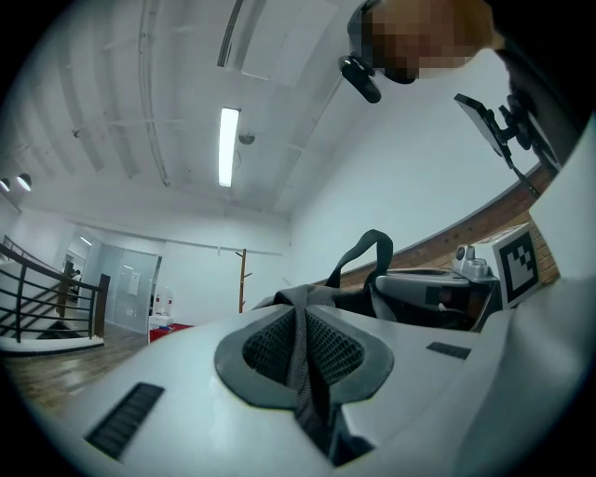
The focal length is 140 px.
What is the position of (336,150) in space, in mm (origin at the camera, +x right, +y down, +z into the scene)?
(548, -1265, 1848)

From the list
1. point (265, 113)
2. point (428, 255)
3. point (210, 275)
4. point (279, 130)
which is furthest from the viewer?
point (210, 275)

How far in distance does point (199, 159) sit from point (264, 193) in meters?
1.44

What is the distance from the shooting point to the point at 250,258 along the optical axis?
8.496 feet

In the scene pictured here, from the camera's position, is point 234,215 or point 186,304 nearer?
point 186,304

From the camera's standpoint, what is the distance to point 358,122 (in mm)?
1436

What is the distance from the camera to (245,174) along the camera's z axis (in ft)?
7.92

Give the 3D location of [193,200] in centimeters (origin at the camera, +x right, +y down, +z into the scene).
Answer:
(-220.7, -74.7, 249.4)

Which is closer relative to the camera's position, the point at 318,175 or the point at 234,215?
the point at 318,175

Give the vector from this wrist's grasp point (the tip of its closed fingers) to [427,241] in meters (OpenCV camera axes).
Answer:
(0.978, -0.013, 0.752)

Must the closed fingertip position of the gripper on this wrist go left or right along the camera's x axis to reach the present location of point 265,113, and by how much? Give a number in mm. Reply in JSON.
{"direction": "left", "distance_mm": 460}

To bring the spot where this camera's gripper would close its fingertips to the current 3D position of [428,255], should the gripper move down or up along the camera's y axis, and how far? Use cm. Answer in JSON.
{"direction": "down", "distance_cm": 9.2}

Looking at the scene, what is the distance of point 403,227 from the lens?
94.3 centimetres

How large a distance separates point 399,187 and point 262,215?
2637 mm

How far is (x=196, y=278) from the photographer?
6.699 feet

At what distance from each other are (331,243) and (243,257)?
1.06m

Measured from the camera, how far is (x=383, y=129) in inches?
43.90

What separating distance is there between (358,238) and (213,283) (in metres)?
2.36

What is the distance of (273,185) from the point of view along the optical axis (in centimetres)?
270.8

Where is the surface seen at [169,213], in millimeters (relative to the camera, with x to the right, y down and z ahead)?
(-2552, -447, 2173)

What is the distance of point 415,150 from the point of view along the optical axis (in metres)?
0.83

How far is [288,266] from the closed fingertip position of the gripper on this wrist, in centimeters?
280.6

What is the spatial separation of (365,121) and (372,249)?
4.992 ft

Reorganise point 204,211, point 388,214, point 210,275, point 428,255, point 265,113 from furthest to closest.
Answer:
1. point 204,211
2. point 210,275
3. point 265,113
4. point 388,214
5. point 428,255

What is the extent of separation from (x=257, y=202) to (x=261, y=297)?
202.6 cm

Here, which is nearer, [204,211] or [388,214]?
[388,214]

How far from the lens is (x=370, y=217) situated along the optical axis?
49.49 inches
